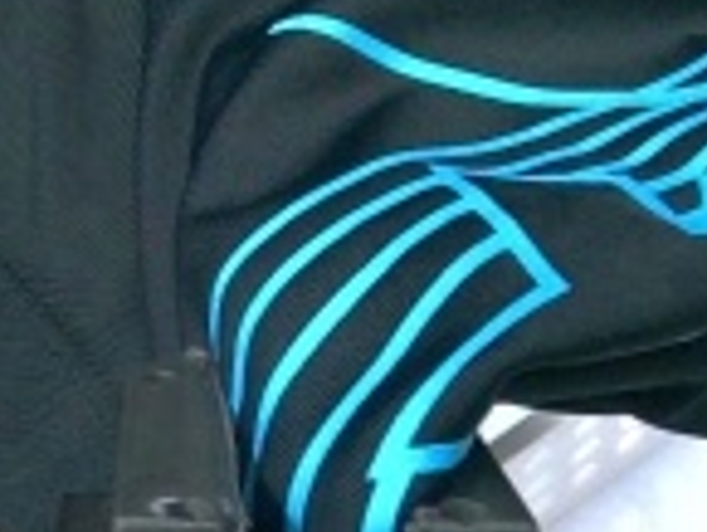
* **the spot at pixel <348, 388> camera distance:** 3.4 in.
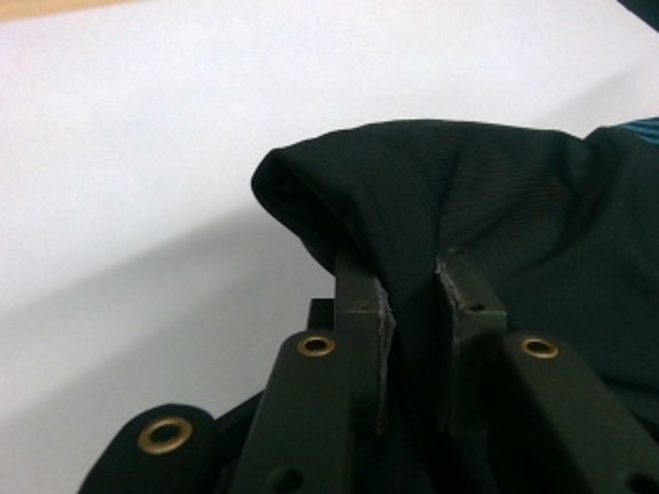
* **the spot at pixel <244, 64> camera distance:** 9.7 in.
